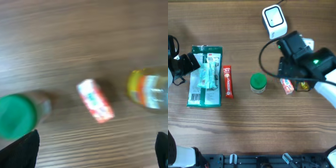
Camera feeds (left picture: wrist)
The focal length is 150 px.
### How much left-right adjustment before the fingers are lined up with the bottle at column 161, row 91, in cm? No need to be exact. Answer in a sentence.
For the fingers to line up with the bottle at column 161, row 91, the hand should shift 6 cm to the right.

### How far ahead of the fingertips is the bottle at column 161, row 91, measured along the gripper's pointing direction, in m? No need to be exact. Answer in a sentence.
The forward offset of the bottle at column 161, row 91 from the gripper's fingertips along the gripper's pointing direction is 0.06 m.

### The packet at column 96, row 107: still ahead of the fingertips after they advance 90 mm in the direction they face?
Yes

